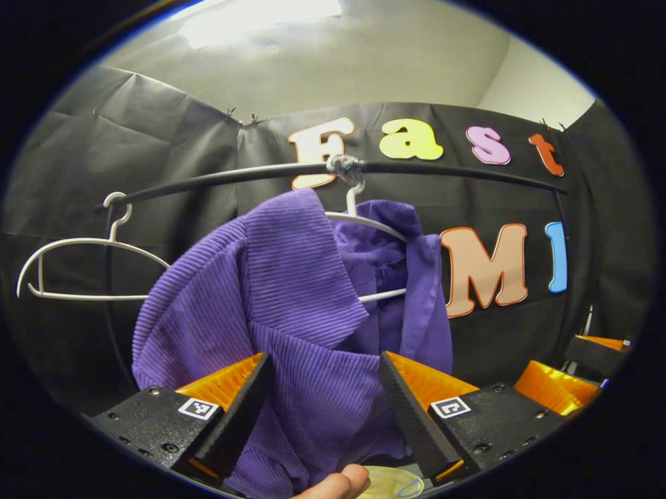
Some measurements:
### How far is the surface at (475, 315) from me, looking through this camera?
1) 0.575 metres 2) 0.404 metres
1)

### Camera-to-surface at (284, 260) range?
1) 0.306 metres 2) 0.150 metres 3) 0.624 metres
2)

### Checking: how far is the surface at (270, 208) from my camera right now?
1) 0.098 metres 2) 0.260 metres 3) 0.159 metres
3)

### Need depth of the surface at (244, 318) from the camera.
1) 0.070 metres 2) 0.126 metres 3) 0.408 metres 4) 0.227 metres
2)

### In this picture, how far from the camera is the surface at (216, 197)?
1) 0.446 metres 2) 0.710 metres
2)

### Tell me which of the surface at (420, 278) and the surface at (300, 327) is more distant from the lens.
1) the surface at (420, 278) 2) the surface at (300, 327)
1)

